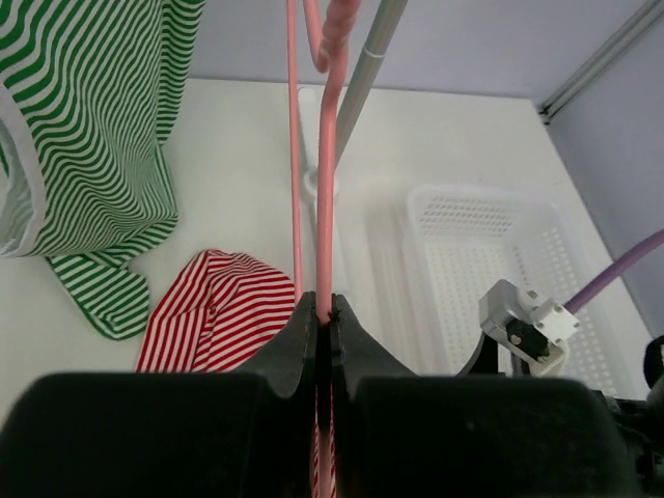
Prompt: I'm checking: pixel (213, 88) further than 0.4 m from the camera?
A. Yes
B. No
Response: A. Yes

Prompt: closer to camera: pixel (452, 283) or pixel (369, 349)?
A. pixel (369, 349)
B. pixel (452, 283)
Response: A. pixel (369, 349)

Prompt: Depth to pixel (182, 261), please.
A. 0.875 m
B. 0.507 m
Response: B. 0.507 m

Prompt: Please tell me whether pixel (527, 54) or pixel (289, 292) is farther from the camera.
A. pixel (527, 54)
B. pixel (289, 292)
Response: A. pixel (527, 54)

Prompt: So how far away from us is pixel (638, 46) in this picture?
A. 0.234 m
B. 1.320 m
C. 0.742 m
D. 0.417 m
Response: C. 0.742 m

Prompt: Report the point-to-point distance between pixel (182, 261) and pixel (527, 54).
A. 1.293 m
B. 2.339 m
C. 0.395 m
D. 0.715 m
Response: D. 0.715 m

Prompt: How far is pixel (452, 283) away from pixel (369, 349)?
A. 0.543 m
B. 1.181 m
C. 0.250 m
D. 2.569 m
Response: A. 0.543 m

